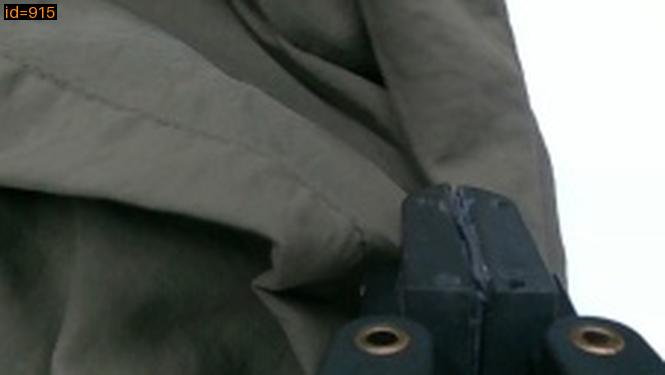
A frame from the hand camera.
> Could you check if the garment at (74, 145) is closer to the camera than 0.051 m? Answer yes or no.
No.
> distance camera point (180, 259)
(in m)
Roughly 0.136 m from the viewpoint.
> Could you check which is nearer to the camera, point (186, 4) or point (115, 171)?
Point (115, 171) is closer.
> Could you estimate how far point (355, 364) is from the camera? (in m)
It's roughly 0.067 m from the lens.
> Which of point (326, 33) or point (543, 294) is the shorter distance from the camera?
Going with point (543, 294).
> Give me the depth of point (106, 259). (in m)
I'd say 0.133 m.
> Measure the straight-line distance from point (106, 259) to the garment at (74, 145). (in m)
Somewhere around 0.025 m.
